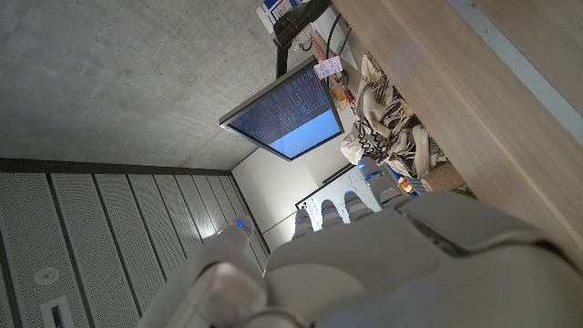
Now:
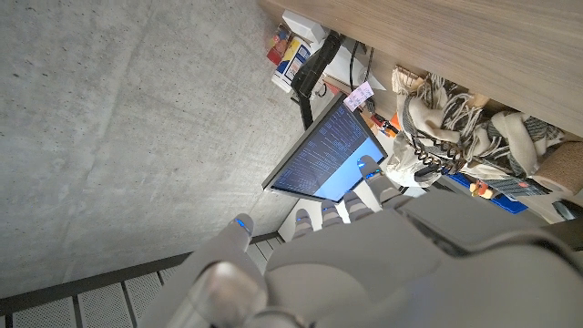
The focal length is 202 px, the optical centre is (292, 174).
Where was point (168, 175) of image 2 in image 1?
[118, 75]
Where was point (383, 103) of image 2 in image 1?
[353, 81]
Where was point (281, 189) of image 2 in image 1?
[237, 130]
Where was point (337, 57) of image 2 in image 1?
[324, 16]
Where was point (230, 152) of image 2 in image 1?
[195, 74]
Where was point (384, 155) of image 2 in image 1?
[341, 130]
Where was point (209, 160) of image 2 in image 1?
[170, 75]
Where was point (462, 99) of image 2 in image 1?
[400, 104]
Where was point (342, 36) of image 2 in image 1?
[329, 1]
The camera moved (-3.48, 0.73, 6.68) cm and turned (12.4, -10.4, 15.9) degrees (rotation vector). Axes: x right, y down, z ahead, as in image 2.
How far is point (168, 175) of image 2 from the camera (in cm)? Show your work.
Same point in image 1: (118, 75)
Lens distortion: small, but non-square pixels can throw off triangulation
Depth ≈ 112.4 cm
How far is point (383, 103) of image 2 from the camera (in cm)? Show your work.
Same point in image 1: (353, 81)
Lens distortion: small, but non-square pixels can throw off triangulation
Depth ≈ 93.2 cm
